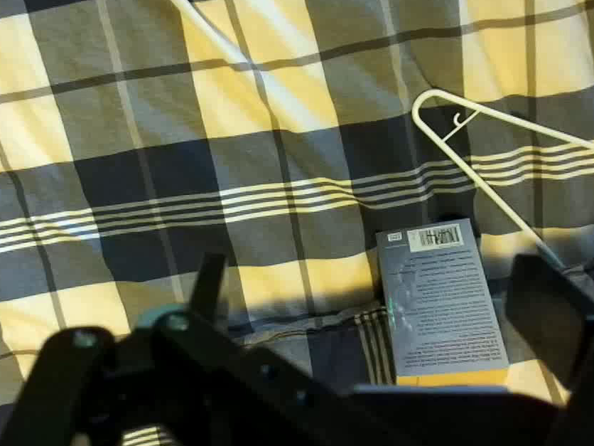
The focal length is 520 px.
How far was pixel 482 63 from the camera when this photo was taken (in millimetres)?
550

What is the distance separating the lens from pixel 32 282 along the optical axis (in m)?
0.63

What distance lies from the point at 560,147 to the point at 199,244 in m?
0.42

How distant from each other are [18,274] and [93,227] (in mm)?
119

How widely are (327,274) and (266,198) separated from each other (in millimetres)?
119

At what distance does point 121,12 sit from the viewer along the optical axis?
0.53m

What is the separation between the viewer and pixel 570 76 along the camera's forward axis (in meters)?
0.55

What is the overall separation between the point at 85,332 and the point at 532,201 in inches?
23.33

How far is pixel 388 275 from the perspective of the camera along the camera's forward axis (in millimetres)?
582

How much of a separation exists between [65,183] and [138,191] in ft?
0.28

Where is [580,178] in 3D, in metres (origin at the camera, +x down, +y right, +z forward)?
(-0.049, 0.310, 0.592)

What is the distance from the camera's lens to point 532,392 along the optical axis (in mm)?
525

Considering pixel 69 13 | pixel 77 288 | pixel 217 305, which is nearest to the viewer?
pixel 217 305

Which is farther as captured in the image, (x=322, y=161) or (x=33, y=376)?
(x=322, y=161)

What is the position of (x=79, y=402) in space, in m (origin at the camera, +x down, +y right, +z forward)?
(0.031, -0.038, 0.089)

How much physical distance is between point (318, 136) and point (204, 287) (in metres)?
0.46

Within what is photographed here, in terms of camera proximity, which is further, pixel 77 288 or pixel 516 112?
pixel 77 288

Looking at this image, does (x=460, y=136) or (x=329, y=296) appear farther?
(x=329, y=296)

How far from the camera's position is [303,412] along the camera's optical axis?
83 millimetres

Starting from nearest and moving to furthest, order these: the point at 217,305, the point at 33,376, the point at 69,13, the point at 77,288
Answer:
1. the point at 33,376
2. the point at 217,305
3. the point at 69,13
4. the point at 77,288

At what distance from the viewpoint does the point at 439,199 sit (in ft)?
1.98

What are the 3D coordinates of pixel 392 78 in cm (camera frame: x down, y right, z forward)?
(-15.1, 10.0, 55.3)

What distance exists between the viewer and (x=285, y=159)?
22.95 inches
